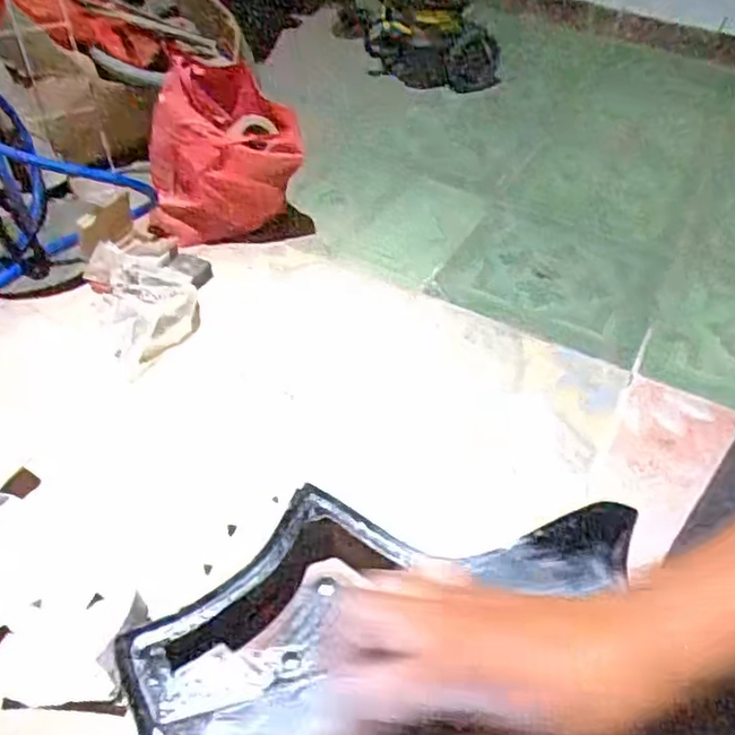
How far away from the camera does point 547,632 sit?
307mm

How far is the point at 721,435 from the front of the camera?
3.730ft

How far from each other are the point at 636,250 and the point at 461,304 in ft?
1.781

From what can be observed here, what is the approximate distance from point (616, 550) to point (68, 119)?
4.371 feet

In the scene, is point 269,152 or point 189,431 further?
point 269,152

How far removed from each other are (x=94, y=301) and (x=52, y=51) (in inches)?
18.70

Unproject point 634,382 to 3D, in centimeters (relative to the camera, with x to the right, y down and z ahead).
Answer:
(43.5, 2.5, 121.9)

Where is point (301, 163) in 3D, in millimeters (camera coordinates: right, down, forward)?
(-116, -358, 1315)

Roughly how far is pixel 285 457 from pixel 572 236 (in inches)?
31.17

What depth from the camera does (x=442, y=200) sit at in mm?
1492

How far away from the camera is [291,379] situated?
1235mm

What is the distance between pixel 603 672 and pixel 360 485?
2.948 ft

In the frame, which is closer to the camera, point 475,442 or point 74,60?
point 475,442

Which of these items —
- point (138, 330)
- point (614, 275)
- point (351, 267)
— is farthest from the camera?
point (614, 275)

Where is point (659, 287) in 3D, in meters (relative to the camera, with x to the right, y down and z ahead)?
(0.661, -0.180, 1.693)

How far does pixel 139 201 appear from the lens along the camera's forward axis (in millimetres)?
1325

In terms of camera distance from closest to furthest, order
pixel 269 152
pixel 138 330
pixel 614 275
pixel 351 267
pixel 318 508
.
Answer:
1. pixel 318 508
2. pixel 138 330
3. pixel 269 152
4. pixel 351 267
5. pixel 614 275

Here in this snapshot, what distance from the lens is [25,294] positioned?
1241 millimetres

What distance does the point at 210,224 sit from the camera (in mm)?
1366

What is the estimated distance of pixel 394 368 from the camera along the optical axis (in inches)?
48.60

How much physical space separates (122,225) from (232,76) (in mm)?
328

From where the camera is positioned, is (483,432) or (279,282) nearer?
(483,432)

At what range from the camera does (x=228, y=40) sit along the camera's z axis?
1.686 metres
